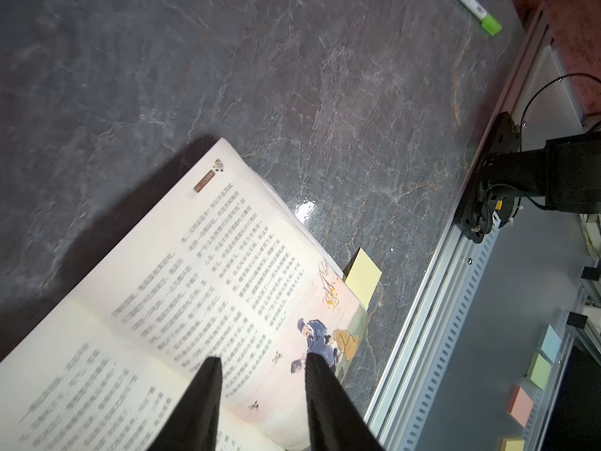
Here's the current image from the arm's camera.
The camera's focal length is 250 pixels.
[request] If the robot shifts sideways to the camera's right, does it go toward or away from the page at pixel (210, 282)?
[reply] away from
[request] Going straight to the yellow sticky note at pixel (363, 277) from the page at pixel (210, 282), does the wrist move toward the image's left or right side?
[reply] right
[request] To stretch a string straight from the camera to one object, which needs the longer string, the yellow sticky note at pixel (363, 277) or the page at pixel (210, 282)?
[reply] the yellow sticky note
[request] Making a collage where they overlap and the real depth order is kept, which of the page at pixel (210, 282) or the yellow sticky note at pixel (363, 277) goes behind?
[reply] the yellow sticky note
